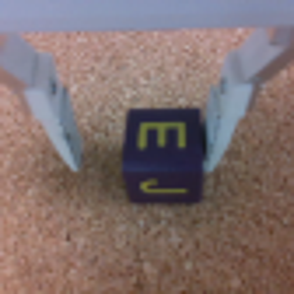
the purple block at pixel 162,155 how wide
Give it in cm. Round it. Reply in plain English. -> I'd say 4 cm.
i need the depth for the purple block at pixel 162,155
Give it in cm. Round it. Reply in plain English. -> That's 17 cm.
